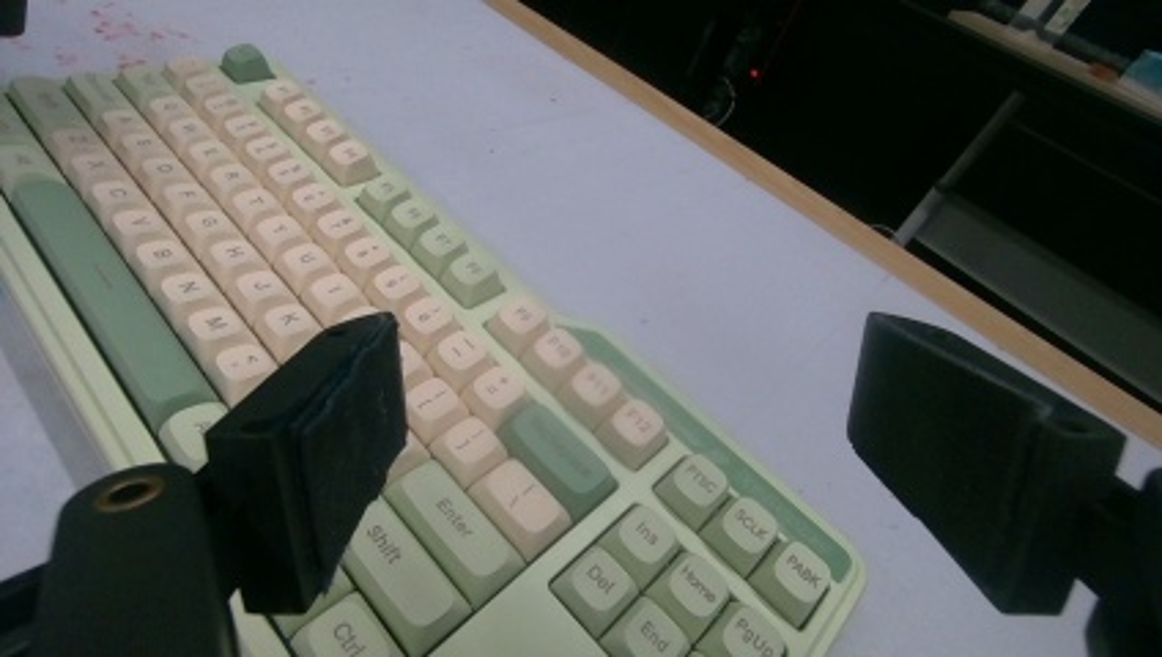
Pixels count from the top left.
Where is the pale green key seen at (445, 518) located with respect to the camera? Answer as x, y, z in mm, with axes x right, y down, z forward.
(-36, 52, 161)
